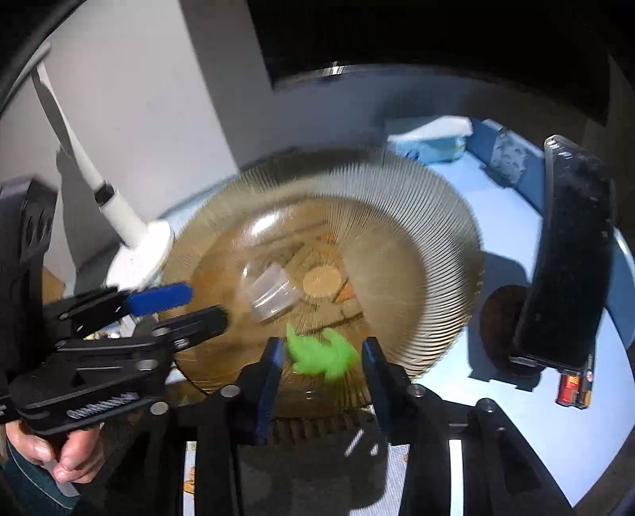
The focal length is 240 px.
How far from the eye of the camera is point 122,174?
0.941ft

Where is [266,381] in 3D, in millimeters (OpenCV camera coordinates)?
(-20, 38, 85)

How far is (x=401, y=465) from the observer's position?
0.133m

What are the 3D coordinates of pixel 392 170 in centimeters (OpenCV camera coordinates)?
(7.6, -11.5, 22.8)

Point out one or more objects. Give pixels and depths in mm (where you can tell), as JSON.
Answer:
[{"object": "upright black phone", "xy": [568, 254]}, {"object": "amber plate", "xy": [417, 222], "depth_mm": 231}, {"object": "green toy", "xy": [322, 355], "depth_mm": 186}, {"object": "clear cup", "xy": [272, 293]}]

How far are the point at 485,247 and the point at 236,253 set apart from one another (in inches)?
11.04

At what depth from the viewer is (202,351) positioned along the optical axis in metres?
0.171

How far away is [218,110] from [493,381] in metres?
0.458

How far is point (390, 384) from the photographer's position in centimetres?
7.9

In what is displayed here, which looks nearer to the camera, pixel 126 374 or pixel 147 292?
pixel 126 374

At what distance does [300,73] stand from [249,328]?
0.266m

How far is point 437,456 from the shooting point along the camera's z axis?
1.78 inches

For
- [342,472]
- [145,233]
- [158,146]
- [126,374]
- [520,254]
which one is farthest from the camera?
[145,233]

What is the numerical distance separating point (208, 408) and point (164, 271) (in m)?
0.169

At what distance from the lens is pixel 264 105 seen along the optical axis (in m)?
0.286

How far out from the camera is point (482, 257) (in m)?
0.132

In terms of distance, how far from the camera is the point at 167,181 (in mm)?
334

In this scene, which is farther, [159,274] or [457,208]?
[159,274]
